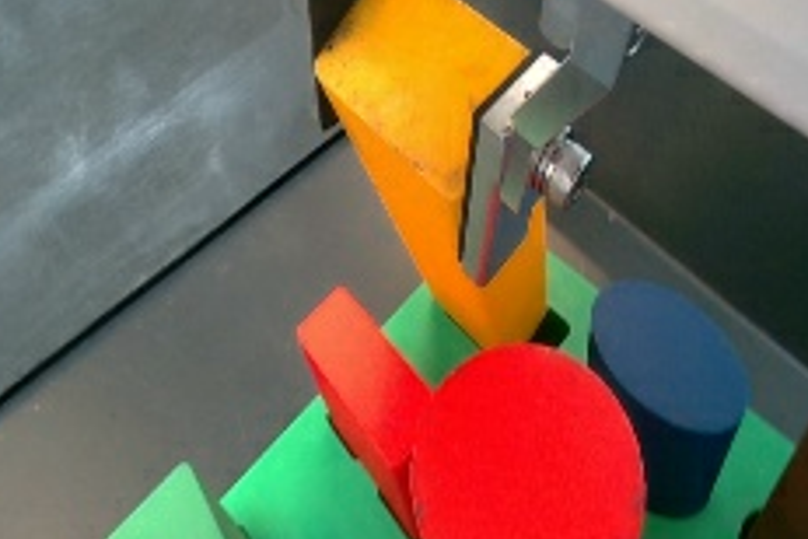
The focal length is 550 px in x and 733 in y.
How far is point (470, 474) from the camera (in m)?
0.120
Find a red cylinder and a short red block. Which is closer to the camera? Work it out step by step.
Red cylinder: pixel (526, 477), depth ≈ 11.8 cm
Short red block: pixel (376, 400), depth ≈ 18.8 cm
Depths: 11.8 < 18.8
Closer to the camera: red cylinder
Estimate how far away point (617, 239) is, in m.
0.333
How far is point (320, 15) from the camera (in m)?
0.136
